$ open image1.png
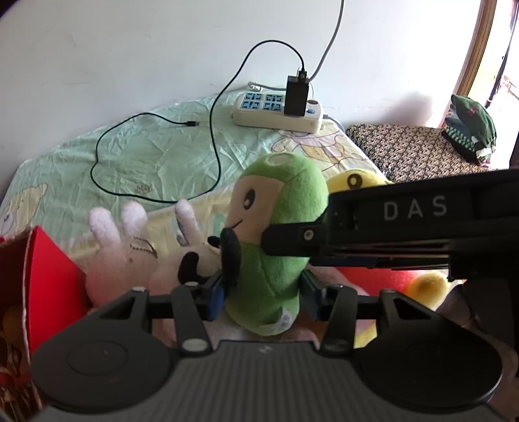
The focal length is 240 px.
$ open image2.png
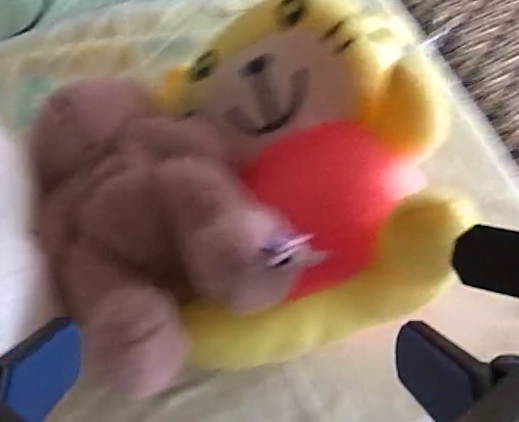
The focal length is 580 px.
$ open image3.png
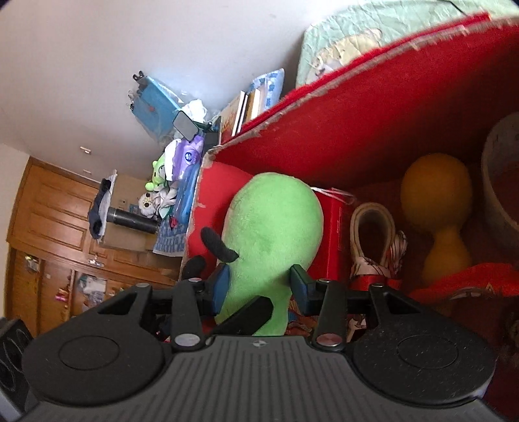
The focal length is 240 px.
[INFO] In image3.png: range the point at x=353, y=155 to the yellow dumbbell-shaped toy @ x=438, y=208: 7.3 centimeters.
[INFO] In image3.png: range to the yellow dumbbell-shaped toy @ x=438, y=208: 12.1 centimeters.
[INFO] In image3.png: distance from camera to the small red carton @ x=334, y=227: 18.4 centimeters.
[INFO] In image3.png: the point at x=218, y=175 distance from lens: 21.7 centimeters.
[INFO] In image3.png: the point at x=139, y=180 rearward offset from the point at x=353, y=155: 88.9 centimeters.
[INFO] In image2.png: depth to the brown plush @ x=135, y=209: 22.2 centimeters.
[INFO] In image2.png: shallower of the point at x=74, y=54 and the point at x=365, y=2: The point at x=74, y=54.
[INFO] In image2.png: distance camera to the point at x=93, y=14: 34.8 centimeters.
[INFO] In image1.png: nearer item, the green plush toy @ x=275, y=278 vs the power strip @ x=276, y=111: The green plush toy.
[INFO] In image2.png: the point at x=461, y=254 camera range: 16.4 centimeters.
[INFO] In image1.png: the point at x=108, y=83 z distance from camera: 36.5 centimeters.
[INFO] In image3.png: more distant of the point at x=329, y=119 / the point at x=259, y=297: The point at x=329, y=119.
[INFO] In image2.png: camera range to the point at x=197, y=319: 21.3 centimeters.
